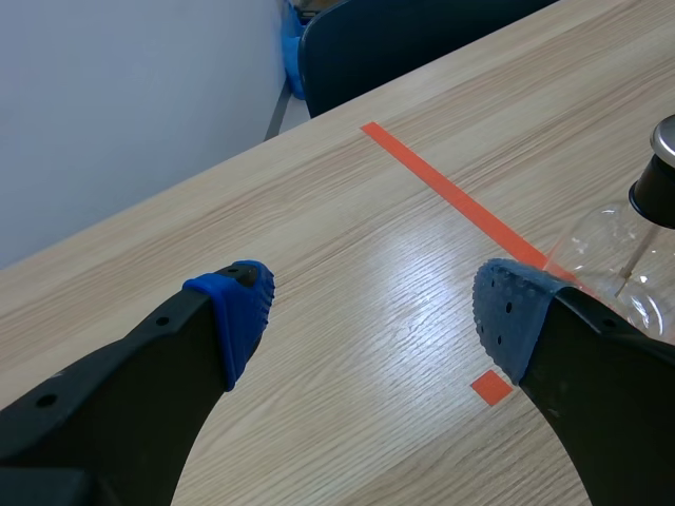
[request] how far between the spot at x=625, y=260 and the spot at x=199, y=416
Answer in inches. Round it.
[reply] 9 in
[request] how far between the spot at x=354, y=25 and the spot at x=153, y=464
Answer in inches. Round it.
[reply] 24 in
[request] how far between the spot at x=170, y=49 and the spot at x=59, y=83
Answer in inches. Round it.
[reply] 16 in
[request] What's the depth of the spot at x=59, y=83 in this frame, in inches? Round it.
[reply] 30 in
[request] What's the z-distance of the spot at x=354, y=25 from the camera, in inches? Round it.
[reply] 22 in
[request] Which lies at the greater depth: the spot at x=153, y=464 or the spot at x=625, y=260?
[reply] The spot at x=625, y=260
[request] Depth of the spot at x=199, y=416 from the viewer, in inches? Round it.
[reply] 4 in
[request] the depth at the spot at x=170, y=49, in inches? Round it.
[reply] 43 in
